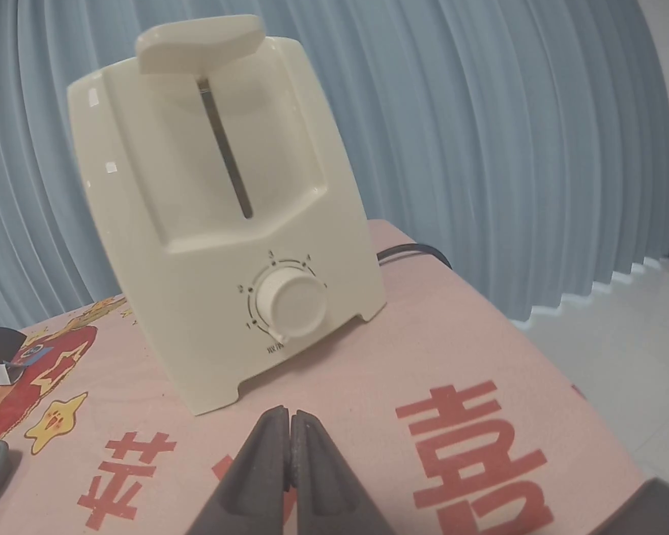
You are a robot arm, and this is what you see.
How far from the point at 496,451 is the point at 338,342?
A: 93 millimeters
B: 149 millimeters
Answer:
A
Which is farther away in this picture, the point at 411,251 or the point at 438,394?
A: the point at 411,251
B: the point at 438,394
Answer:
A
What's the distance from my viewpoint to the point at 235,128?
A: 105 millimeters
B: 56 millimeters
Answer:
A
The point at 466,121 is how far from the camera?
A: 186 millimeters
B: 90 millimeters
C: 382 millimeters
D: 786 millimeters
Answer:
D
